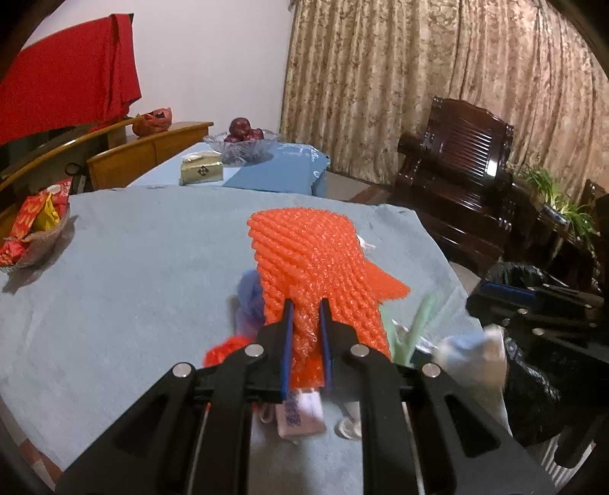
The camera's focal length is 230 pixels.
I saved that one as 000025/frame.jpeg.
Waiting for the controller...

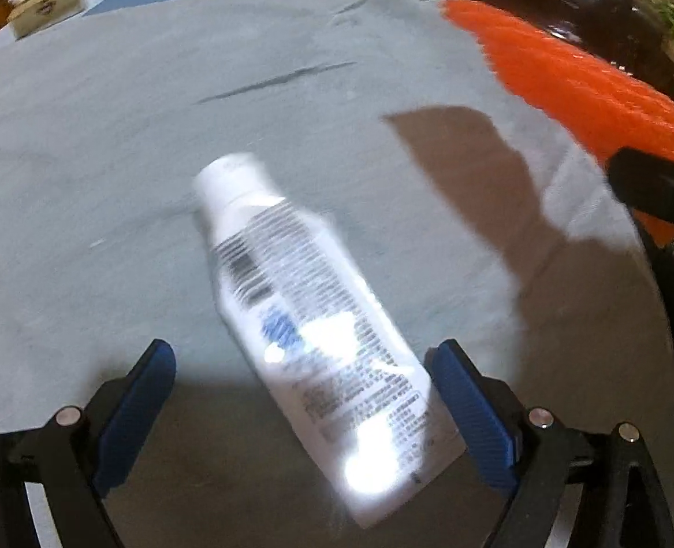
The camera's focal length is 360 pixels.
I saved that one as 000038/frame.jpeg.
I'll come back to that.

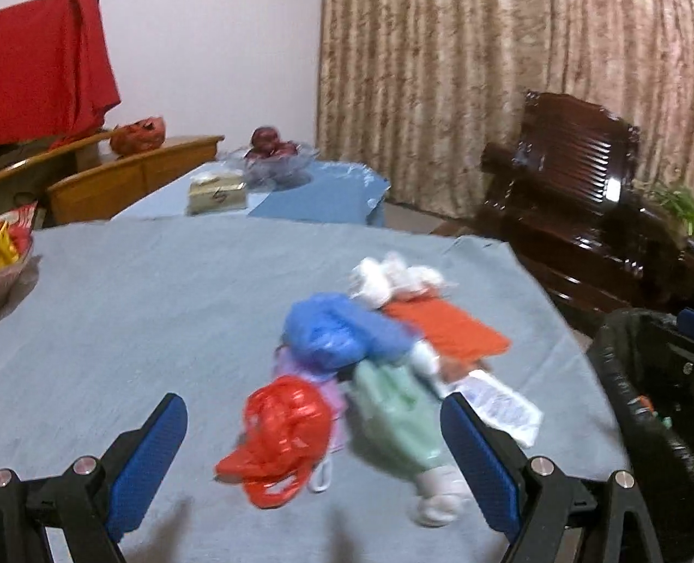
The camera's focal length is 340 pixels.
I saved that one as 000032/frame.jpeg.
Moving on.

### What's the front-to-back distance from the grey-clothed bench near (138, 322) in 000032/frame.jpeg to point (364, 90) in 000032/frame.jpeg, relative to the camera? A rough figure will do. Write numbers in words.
Seventy-two inches.

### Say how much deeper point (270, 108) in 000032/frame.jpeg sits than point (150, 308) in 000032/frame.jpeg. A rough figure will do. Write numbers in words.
Sixty-seven inches.

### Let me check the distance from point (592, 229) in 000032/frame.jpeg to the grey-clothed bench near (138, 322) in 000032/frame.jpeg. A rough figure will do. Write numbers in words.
Seventy-two inches.

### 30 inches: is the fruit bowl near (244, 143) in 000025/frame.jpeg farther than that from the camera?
No.

